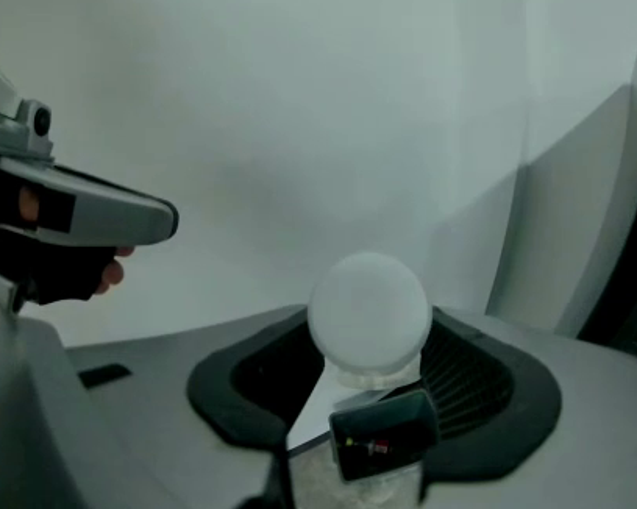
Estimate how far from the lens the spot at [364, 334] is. 7.3cm
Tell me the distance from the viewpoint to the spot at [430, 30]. 26.4cm
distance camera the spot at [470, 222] 43.6cm
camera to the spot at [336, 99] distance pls 28.9cm
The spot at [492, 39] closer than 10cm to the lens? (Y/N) N
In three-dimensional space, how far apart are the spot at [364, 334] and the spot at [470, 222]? 48.5cm
